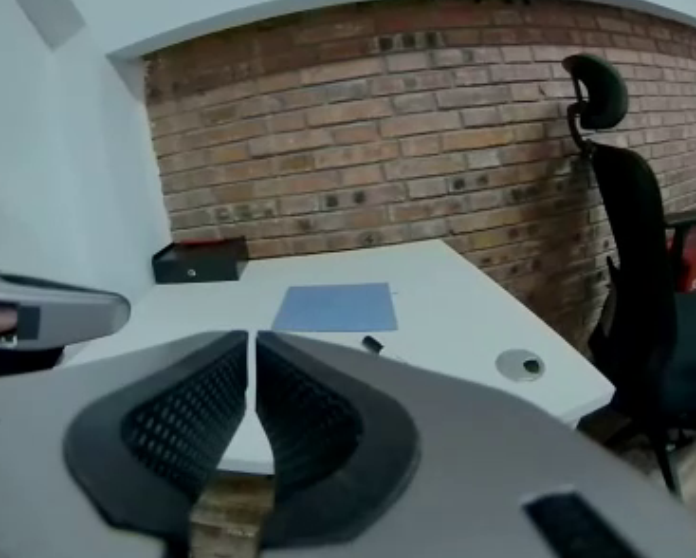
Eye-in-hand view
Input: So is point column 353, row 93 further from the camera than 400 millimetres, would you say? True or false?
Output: True.
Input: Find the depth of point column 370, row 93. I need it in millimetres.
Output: 675 millimetres.
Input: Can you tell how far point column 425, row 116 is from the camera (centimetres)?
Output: 71.8 centimetres.
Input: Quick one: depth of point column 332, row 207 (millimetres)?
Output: 786 millimetres.
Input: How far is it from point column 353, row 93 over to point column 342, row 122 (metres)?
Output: 0.085 metres.
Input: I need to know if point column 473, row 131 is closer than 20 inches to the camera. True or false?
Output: False.
